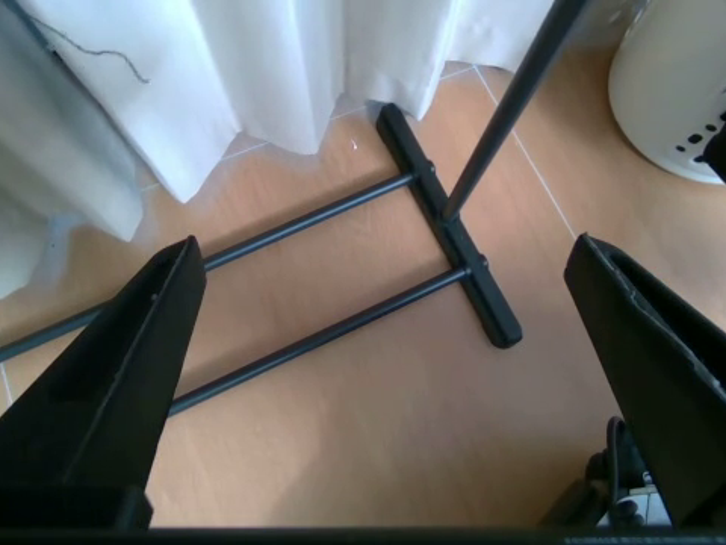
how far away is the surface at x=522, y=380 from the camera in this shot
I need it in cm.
69.4

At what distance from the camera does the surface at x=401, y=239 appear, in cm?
74.3

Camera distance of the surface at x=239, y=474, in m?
0.645

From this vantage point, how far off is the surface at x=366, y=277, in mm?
725

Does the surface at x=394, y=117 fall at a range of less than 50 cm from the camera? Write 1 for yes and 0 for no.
0

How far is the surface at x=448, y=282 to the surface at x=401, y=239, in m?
0.096

